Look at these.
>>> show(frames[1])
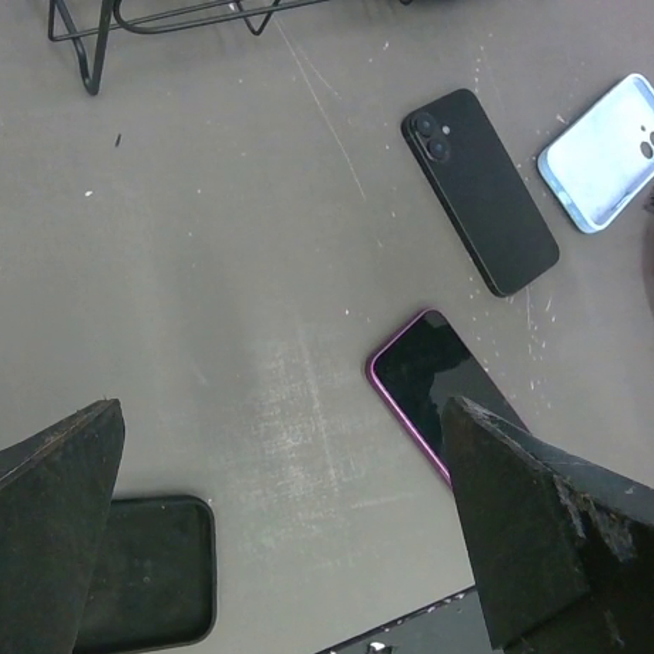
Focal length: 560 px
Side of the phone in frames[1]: right.
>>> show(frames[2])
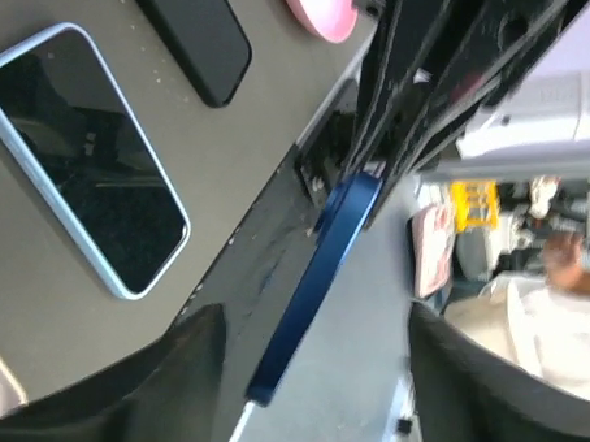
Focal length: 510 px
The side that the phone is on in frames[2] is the left.
